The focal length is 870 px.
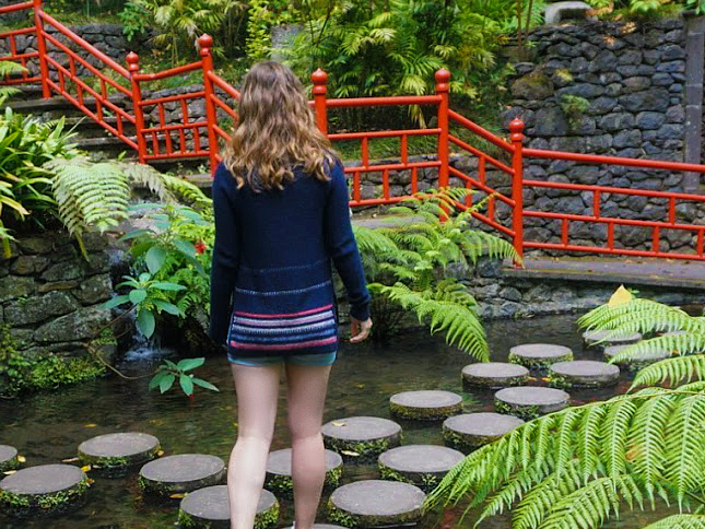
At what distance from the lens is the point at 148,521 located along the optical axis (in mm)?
3597

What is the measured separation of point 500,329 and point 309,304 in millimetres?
4834

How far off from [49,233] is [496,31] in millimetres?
6483

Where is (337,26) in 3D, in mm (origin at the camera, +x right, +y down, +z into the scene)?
(-209, -2648, 10174)

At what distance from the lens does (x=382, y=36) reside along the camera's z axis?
9.61 meters

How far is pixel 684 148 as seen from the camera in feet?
36.3

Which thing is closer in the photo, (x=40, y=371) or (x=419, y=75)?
(x=40, y=371)

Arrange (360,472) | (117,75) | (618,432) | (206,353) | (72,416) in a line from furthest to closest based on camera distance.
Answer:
(117,75), (206,353), (72,416), (360,472), (618,432)

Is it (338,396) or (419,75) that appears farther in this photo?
(419,75)

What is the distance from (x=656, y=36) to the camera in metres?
10.8

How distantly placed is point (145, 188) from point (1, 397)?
251 centimetres

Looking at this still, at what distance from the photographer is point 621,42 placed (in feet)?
34.9

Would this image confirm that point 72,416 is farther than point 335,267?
Yes

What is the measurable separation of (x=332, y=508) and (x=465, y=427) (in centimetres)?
112

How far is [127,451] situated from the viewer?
426 centimetres

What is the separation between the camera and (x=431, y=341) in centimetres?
694

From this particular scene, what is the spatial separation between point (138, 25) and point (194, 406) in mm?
8050

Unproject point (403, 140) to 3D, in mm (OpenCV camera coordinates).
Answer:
(419, -1056, 7815)

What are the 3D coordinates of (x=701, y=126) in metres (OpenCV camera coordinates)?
(4.08, -1.59, 11.19)

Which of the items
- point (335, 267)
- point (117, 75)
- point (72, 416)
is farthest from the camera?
point (117, 75)

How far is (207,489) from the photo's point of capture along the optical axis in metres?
3.79

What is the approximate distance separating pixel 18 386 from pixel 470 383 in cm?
295

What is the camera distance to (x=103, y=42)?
39.8 ft
